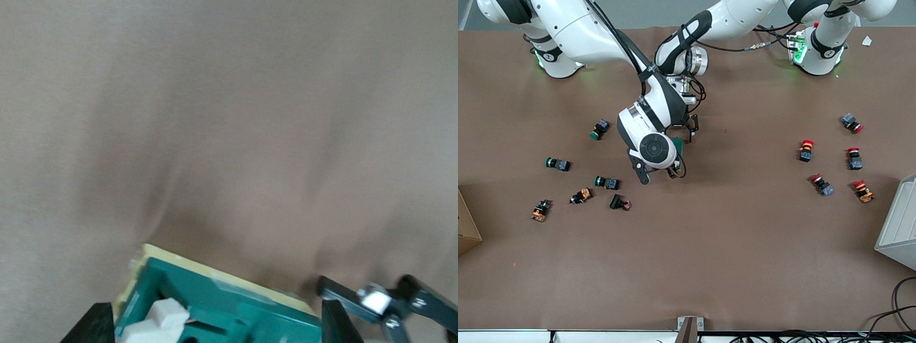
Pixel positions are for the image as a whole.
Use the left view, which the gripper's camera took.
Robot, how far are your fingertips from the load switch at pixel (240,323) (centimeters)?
roughly 3.1 cm

